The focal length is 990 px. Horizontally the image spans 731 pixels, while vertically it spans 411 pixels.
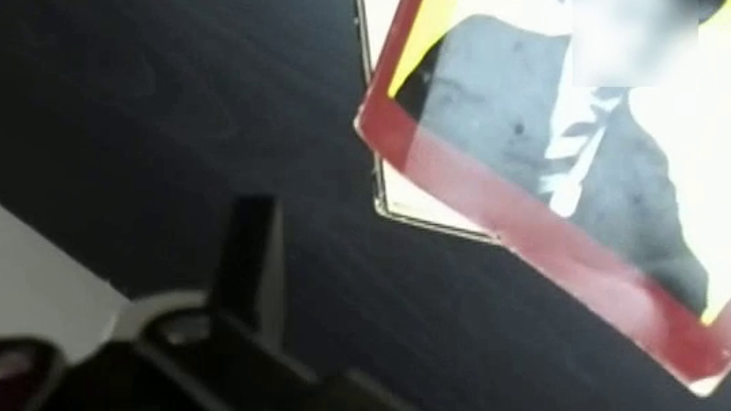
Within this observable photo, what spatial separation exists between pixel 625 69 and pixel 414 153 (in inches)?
2.41

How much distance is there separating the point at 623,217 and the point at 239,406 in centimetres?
13.9

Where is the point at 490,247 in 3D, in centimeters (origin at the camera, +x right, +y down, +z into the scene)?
(3.5, 1.2, 28.5)

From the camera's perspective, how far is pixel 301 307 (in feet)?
1.134

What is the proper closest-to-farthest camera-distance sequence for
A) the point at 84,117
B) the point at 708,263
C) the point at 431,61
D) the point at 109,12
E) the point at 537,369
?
the point at 708,263, the point at 431,61, the point at 537,369, the point at 109,12, the point at 84,117

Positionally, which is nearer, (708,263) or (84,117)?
(708,263)

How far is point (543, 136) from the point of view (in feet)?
0.730

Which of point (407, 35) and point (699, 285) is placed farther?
point (407, 35)

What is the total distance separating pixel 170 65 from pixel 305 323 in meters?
0.100

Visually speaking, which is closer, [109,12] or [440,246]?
[440,246]

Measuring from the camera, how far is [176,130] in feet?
1.144

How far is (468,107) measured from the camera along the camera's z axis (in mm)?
232

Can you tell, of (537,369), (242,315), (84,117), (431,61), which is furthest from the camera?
(84,117)

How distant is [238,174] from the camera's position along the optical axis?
0.338 meters

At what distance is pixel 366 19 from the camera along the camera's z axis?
0.850 ft

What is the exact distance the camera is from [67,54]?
1.209 ft

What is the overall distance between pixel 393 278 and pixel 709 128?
13.6cm

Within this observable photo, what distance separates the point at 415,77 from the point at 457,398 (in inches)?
4.82

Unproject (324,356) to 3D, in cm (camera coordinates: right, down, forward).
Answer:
(-1.4, 5.2, 34.9)

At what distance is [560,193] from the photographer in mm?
225

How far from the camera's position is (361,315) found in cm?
33.0

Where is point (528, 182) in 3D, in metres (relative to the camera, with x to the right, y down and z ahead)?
(0.037, -0.005, 0.229)

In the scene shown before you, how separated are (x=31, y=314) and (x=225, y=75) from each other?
303 mm
